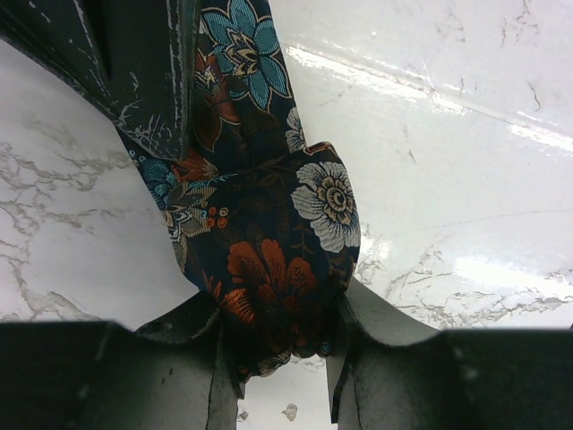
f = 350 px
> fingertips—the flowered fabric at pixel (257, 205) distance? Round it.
My estimate: 6 cm.
